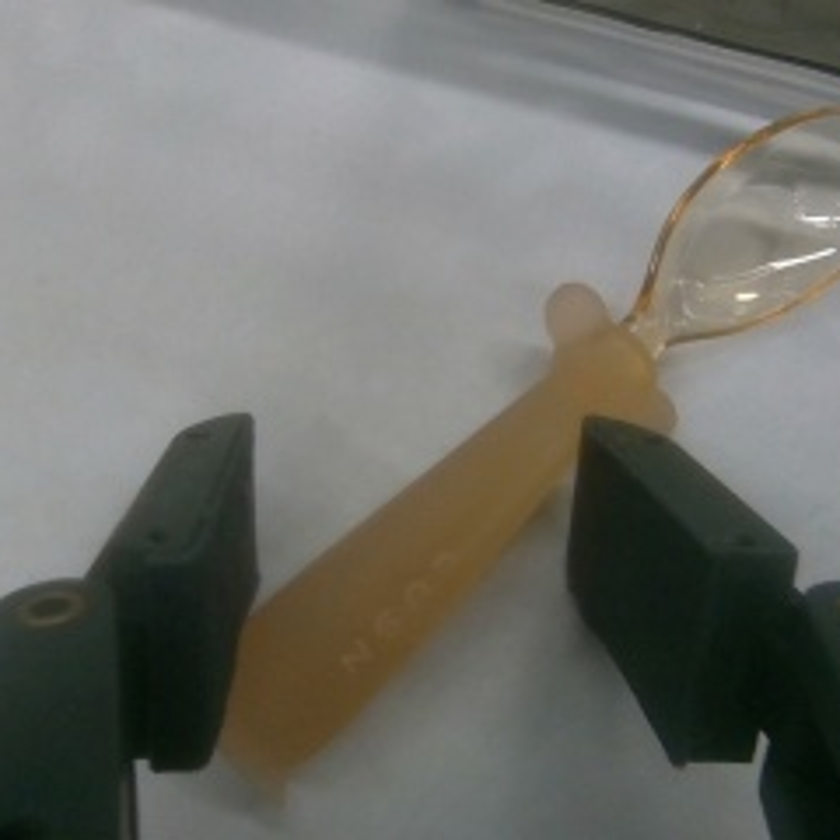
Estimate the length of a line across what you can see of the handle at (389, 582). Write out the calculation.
True span ~ 8.3 cm
Edges: (224, 748), (632, 340)
Span in the image = sqrt((632 - 224)**2 + (748 - 340)**2) = 577 px
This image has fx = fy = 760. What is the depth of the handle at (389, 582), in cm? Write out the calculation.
Depth = focal length * true span / span in the image = 760 * 8.3 / 577 = 10.9 cm
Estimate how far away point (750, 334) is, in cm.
12.4
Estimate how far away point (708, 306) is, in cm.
12.4
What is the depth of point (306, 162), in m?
0.14
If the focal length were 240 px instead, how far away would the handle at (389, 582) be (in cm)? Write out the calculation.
Depth = focal length * true span / span in the image = 240 * 8.3 / 577 = 3.5 cm
